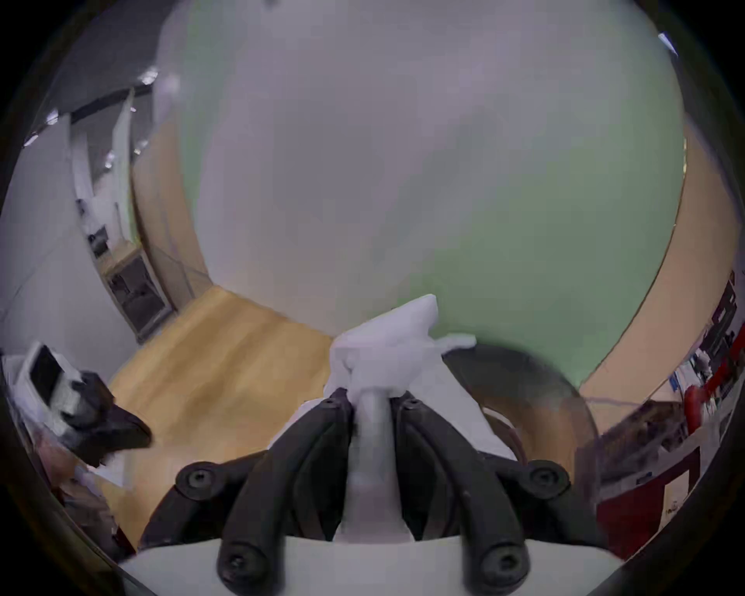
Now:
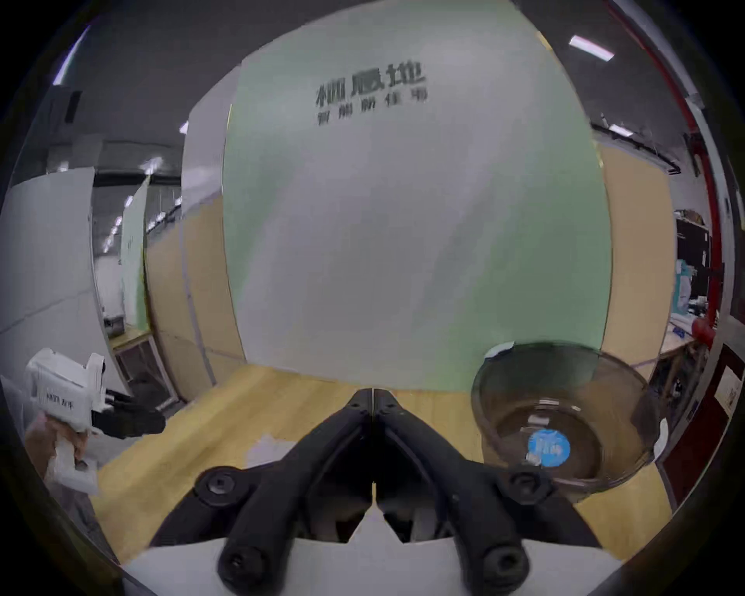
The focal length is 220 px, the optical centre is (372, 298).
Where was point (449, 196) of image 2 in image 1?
[431, 116]
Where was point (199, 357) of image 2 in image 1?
[177, 271]
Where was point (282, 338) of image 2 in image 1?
[235, 264]
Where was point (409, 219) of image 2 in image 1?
[366, 142]
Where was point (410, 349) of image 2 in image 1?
[353, 304]
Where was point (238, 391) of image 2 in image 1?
[193, 317]
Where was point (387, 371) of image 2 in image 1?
[329, 319]
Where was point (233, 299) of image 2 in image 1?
[193, 220]
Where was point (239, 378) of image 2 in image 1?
[199, 302]
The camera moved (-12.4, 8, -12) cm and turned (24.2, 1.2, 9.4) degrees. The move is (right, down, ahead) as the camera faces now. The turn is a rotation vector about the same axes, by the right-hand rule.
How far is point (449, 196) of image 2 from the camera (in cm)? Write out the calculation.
In image 1: (431, 116)
Lens distortion: too large to triangulate
Estimated depth ≈ 42.3 cm
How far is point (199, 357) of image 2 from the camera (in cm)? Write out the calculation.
In image 1: (177, 271)
Lens distortion: too large to triangulate
Estimated depth ≈ 94.7 cm
